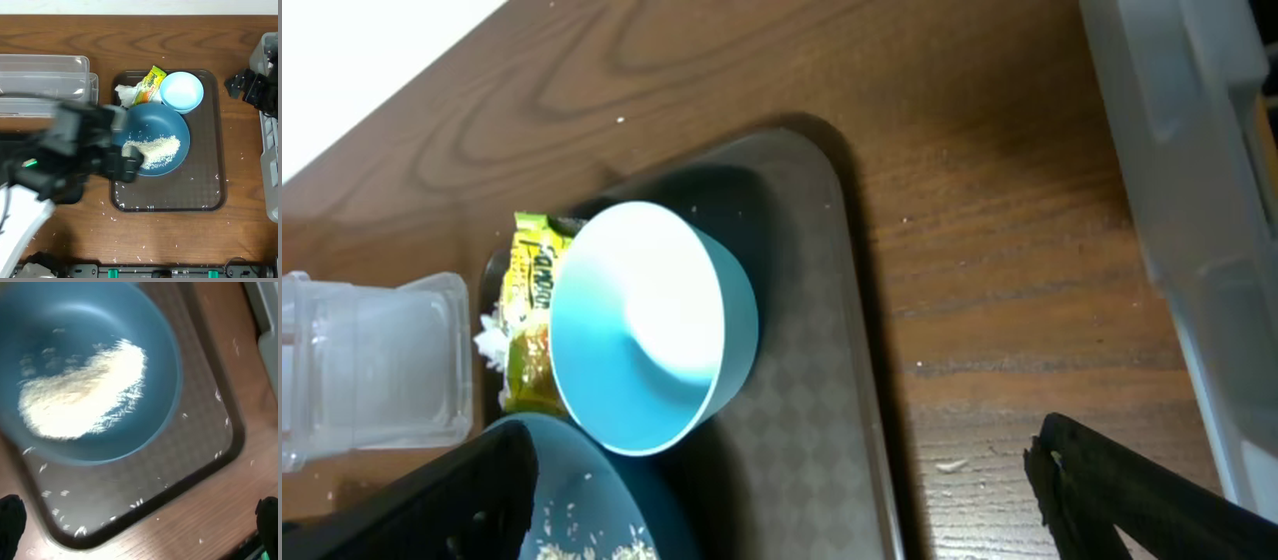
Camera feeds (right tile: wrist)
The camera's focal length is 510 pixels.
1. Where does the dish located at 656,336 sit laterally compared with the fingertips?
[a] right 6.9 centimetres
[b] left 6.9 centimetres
b
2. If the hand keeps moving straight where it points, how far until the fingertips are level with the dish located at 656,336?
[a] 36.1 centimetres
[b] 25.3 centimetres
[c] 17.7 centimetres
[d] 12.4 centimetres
c
